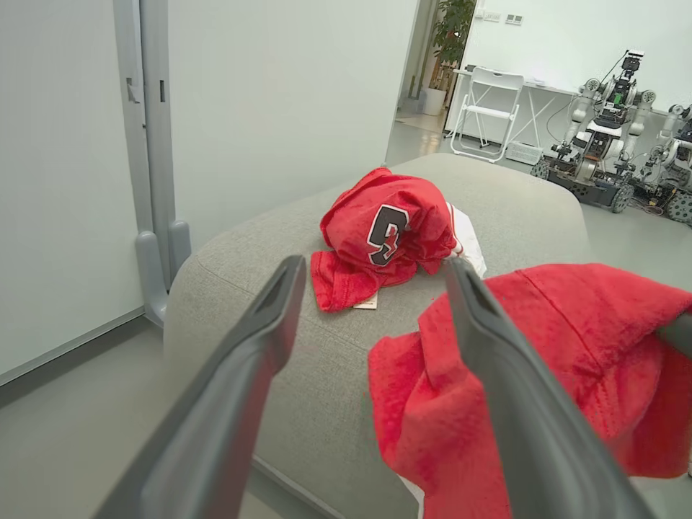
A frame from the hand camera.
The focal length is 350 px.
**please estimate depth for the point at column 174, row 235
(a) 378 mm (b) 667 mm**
b

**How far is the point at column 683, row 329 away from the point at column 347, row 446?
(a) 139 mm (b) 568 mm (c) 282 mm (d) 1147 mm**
c

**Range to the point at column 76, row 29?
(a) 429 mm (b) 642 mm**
a

